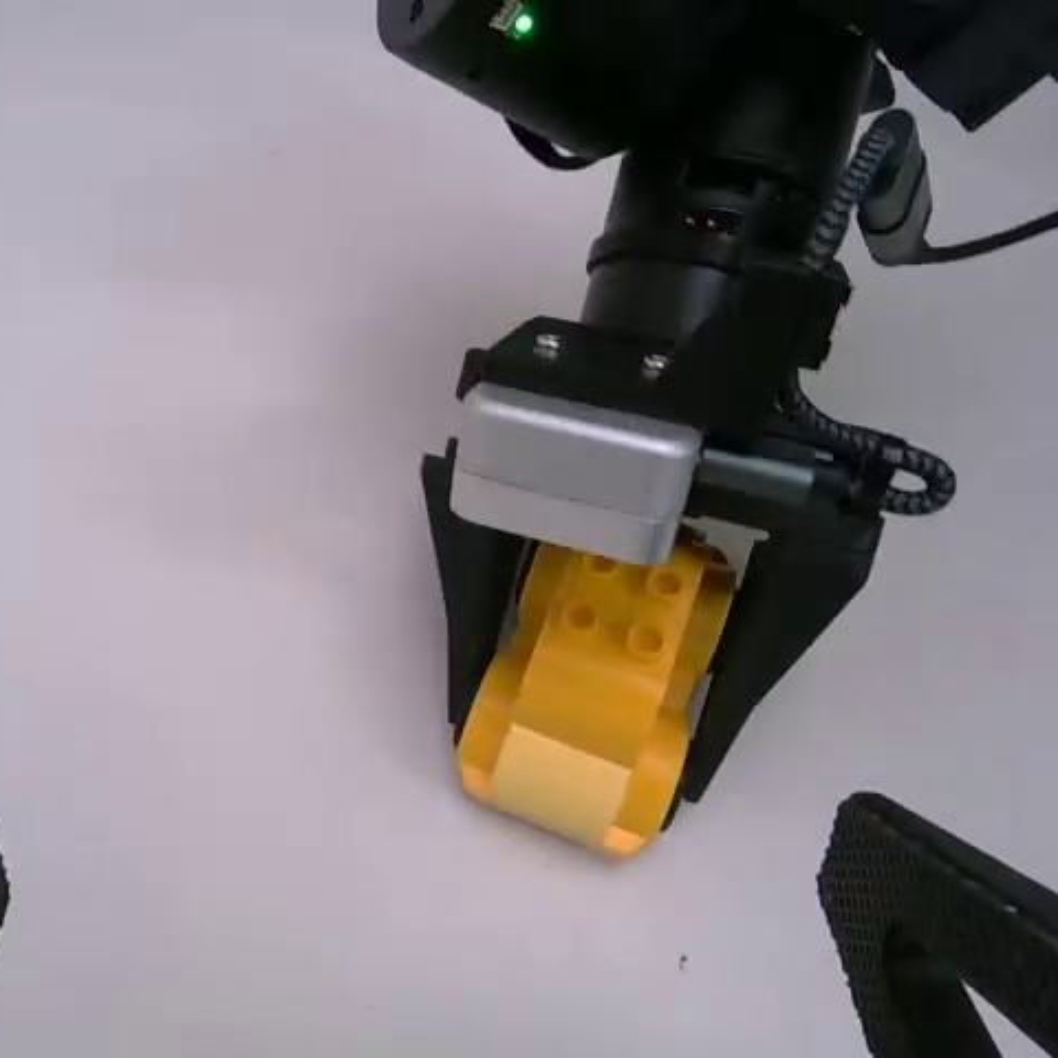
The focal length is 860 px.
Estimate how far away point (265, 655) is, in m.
0.269
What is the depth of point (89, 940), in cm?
23.3
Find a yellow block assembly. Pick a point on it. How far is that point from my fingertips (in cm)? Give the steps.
Where the fingertips would meet: at (415, 849), depth: about 9.5 cm
Yellow block assembly: at (611, 673), depth: about 20.8 cm
Forward = object depth - fingertip depth = 20.8 - 9.5 = 11.3 cm
Right of the fingertips: about 4.8 cm
Down from the fingertips: about -0.2 cm
Distance = sqrt(forward^2 + right^2 + down^2) = sqrt(11.3^2 + 4.8^2 + (-0.2)^2) = 12.3 cm
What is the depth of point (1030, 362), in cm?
30.4
